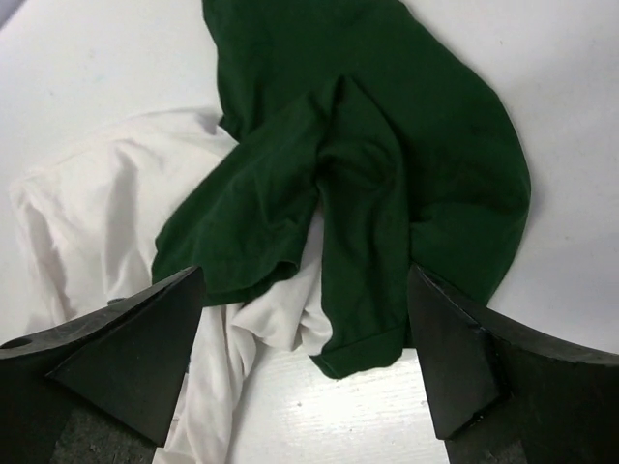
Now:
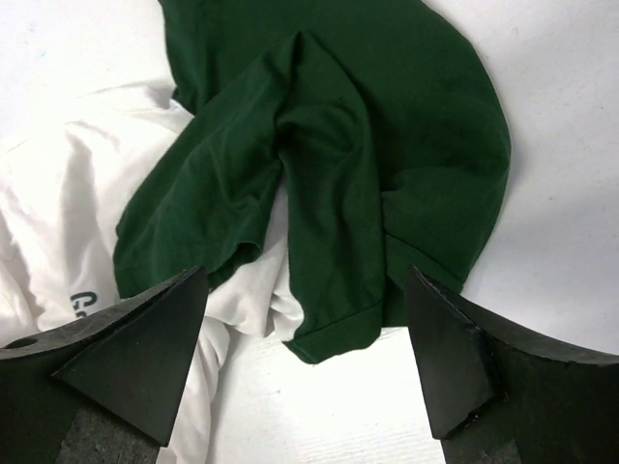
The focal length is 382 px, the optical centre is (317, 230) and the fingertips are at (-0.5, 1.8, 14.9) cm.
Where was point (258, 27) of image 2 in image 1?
[304, 68]
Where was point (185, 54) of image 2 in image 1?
[234, 87]
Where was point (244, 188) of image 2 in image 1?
[282, 211]
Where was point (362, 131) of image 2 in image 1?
[394, 167]
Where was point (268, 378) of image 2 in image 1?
[291, 391]
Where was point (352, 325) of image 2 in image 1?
[376, 344]
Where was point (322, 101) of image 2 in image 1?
[359, 137]
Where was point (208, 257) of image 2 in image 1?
[245, 273]
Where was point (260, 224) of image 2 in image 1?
[298, 245]
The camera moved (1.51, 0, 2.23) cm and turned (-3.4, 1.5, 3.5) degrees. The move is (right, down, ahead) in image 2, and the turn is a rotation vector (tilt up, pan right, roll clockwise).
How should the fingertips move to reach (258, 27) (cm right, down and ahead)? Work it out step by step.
Same point in image 1: (304, 68)
Lens distortion: small
With the camera's turn undone = (304, 68) rotated by (3.4, -1.5, -3.5) degrees = (283, 42)
Parallax in x = 283 − 258 = 25 px
Pixels from centre = 283 − 317 = -34 px
Depth = (focal length × move right − pixels from centre × move ahead) / parallax = (382 × 1.51 − (-34) × 2.23) / 25 = (576.82 − (-75.82)) / 25 = 652.64 / 25 = 26.1 cm
Right of the camera = (x − centre x) × depth / focal length = (258 − 317) × 26.1 / 382 = -4.0 cm
Down from the camera = (y − centre y) × depth / focal length = (27 − 230) × 26.1 / 382 = -13.9 cm
From the fingertips = (right, down, depth) − fingertips = (-4.0, -13.9, 26.1) − (-0.5, 1.8, 14.9) = (-3.5, -15.7, 11.2) cm
Would the fingertips close on that exact spot? no
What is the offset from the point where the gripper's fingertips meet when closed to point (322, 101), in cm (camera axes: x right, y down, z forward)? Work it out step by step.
Same point in image 1: (359, 137)
Lens distortion: small
With the camera's turn undone = (359, 137) rotated by (3.4, -1.5, -3.5) degrees = (343, 111)
Parallax in x = 343 − 322 = 21 px
Pixels from centre = 343 − 317 = 26 px
Depth = (focal length × move right − pixels from centre × move ahead) / parallax = (382 × 1.51 − 26 × 2.23) / 21 = (576.82 − 57.98) / 21 = 518.84 / 21 = 24.7 cm
Right of the camera = (x − centre x) × depth / focal length = (322 − 317) × 24.7 / 382 = 0.3 cm
Down from the camera = (y − centre y) × depth / focal length = (101 − 230) × 24.7 / 382 = -8.3 cm
From the fingertips = (right, down, depth) − fingertips = (0.3, -8.3, 24.7) − (-0.5, 1.8, 14.9) = (0.8, -10.1, 9.8) cm
Would the fingertips close on that exact spot? no
